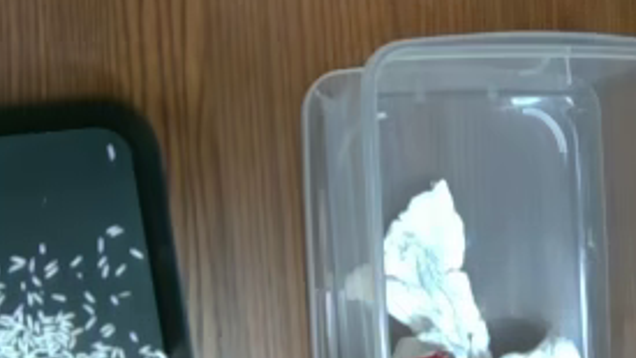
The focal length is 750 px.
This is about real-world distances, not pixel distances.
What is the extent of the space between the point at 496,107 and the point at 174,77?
184 millimetres

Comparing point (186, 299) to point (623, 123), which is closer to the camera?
point (186, 299)

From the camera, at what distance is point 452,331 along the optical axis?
40.6cm

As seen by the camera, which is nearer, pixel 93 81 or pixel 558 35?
pixel 558 35

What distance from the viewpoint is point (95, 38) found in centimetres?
38.7

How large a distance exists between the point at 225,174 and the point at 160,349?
0.095m

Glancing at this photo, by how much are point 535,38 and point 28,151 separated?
242mm

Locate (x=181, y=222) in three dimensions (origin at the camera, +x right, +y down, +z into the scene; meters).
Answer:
(-0.068, 0.023, 0.393)

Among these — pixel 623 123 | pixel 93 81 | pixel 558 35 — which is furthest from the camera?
pixel 623 123

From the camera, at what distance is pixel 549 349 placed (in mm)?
407

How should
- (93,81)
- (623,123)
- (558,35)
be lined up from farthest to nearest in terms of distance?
1. (623,123)
2. (93,81)
3. (558,35)

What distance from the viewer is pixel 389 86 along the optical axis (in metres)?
0.425

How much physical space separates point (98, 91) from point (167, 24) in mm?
48

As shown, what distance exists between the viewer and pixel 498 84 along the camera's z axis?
1.416ft

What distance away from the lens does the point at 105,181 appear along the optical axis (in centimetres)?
38.2

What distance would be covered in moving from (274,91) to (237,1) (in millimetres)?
49

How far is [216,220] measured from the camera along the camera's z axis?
1.307ft

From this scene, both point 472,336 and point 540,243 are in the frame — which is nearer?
point 472,336

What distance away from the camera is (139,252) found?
385 millimetres

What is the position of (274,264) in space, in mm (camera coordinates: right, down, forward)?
(-22, 46, 406)

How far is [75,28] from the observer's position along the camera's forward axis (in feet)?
1.263

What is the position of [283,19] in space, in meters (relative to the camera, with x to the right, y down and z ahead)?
(-0.017, -0.084, 0.414)

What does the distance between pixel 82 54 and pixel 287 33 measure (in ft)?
0.339
